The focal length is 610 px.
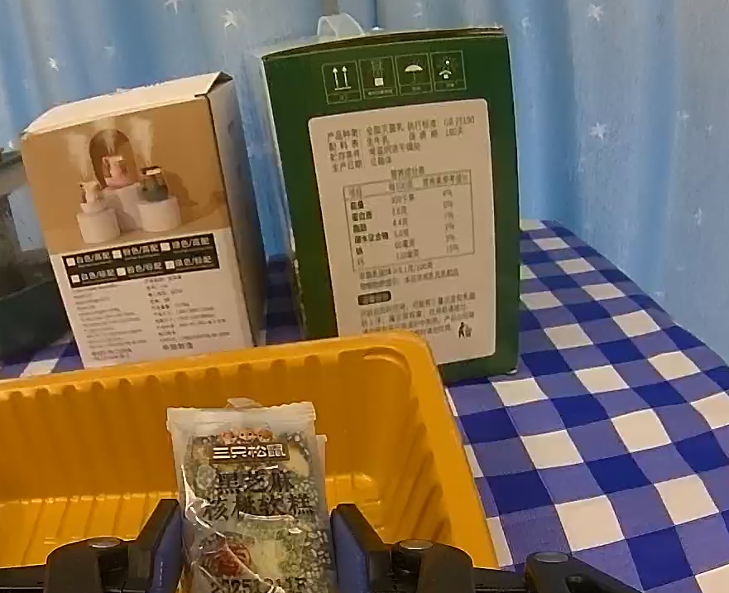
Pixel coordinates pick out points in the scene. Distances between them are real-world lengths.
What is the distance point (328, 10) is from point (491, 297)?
37.0 cm

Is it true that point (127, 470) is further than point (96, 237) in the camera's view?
No

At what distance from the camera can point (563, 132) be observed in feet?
2.078

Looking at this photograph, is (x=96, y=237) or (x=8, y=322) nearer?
(x=96, y=237)

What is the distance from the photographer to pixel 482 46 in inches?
11.58

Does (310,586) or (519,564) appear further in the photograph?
(519,564)

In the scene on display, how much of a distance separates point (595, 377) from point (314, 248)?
18.9cm

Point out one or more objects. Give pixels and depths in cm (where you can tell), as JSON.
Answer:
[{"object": "clear sesame snack bag", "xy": [255, 532]}, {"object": "tray", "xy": [434, 425], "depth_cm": 23.5}]

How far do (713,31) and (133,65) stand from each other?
0.648 meters

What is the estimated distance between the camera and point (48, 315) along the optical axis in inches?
17.78

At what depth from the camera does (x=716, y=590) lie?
220mm

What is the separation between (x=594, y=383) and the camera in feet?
1.176

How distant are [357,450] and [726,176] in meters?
0.565

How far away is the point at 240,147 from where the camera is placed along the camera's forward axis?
0.413m

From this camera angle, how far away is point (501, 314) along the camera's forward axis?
14.09 inches

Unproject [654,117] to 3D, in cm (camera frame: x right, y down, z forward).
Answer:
(31.7, -19.7, 60.0)

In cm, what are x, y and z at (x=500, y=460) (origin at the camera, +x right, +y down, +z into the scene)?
(7.2, 8.2, 30.8)

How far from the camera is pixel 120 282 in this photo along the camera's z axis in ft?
1.313
